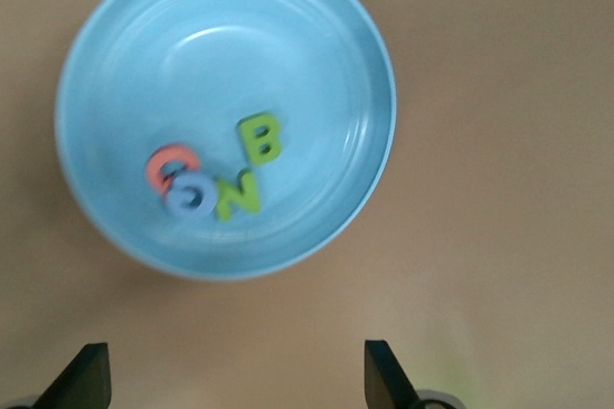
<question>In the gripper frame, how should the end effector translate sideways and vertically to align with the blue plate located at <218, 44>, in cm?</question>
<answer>1.5 to the left / 13.4 up</answer>
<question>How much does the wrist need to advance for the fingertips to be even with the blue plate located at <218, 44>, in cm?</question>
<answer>10.2</answer>
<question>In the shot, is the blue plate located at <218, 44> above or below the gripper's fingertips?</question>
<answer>above</answer>
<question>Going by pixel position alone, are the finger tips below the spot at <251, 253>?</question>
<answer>yes</answer>
